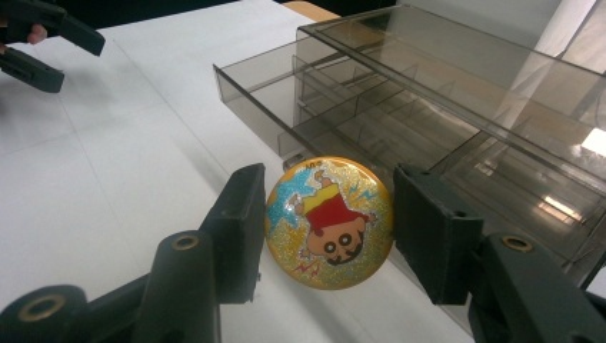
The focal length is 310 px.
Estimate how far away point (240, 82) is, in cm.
22.3
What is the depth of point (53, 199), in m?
0.24
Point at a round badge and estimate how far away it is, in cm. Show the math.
Pixel: (329, 217)
Edge pixels: (266, 223), (392, 223)
Apparent size = 392 - 266 = 126 px
Actual size ≈ 3.6 cm
Distance from the camera = focal length * actual size / apparent size = 310 * 3.6 / 126 = 8.9 cm
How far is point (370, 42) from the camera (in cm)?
25.2
